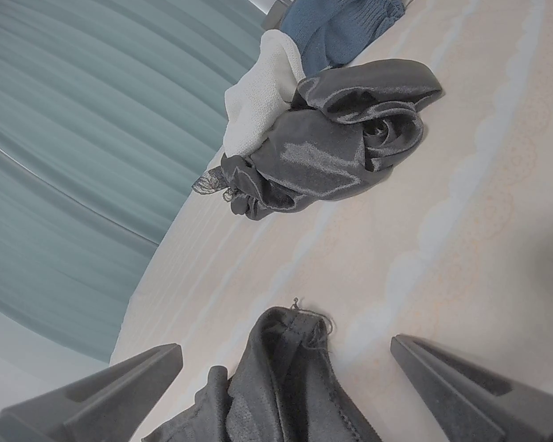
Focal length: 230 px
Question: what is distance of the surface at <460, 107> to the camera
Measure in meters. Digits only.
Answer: 0.105

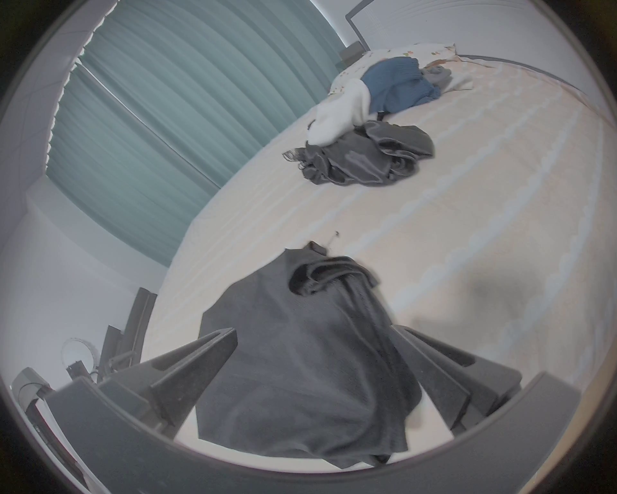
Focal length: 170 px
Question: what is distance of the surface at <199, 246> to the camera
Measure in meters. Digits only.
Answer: 0.654

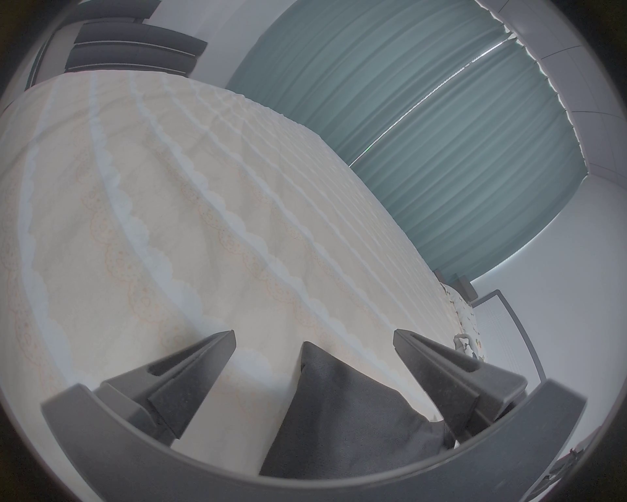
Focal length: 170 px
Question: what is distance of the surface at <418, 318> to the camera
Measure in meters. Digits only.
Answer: 0.349

